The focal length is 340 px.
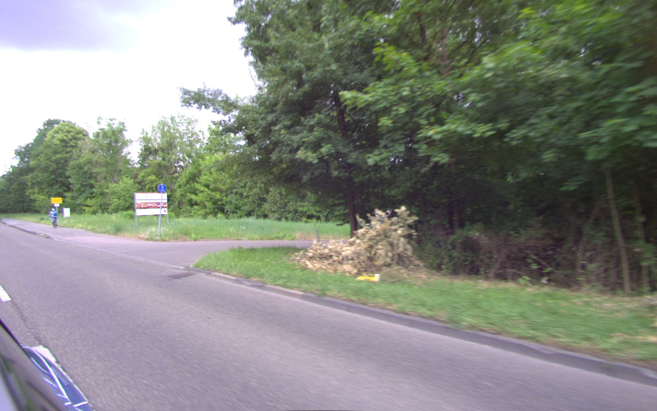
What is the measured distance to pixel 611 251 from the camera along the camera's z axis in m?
6.23

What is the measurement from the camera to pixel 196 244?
16.1 metres

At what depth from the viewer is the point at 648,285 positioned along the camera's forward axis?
606 centimetres

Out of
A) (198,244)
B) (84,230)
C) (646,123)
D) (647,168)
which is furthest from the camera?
(84,230)

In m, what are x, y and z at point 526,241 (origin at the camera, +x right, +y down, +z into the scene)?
(4.45, 0.78, 7.49)

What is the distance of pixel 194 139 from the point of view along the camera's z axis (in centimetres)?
5901

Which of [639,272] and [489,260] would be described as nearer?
[639,272]

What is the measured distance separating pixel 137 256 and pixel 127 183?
49.6 m

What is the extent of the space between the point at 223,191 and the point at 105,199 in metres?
33.3

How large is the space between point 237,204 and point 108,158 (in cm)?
3715

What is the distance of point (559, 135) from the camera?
562cm

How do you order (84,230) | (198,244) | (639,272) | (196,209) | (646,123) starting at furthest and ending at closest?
(196,209), (84,230), (198,244), (639,272), (646,123)

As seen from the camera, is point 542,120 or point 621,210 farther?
point 621,210

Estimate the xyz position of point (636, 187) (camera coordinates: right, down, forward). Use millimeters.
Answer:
(5402, -285, 5890)

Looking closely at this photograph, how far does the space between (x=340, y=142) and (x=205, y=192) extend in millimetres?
35010

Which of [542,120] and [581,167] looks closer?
[542,120]

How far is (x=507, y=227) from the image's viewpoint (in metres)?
8.10

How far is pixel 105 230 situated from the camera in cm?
2299

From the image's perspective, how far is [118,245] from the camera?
15138mm

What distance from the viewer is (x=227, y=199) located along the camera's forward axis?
3991 centimetres

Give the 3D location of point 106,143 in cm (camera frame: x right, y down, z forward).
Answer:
(-3901, -1061, 6143)

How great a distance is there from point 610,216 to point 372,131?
6489 millimetres

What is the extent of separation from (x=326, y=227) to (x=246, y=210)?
54.1 ft
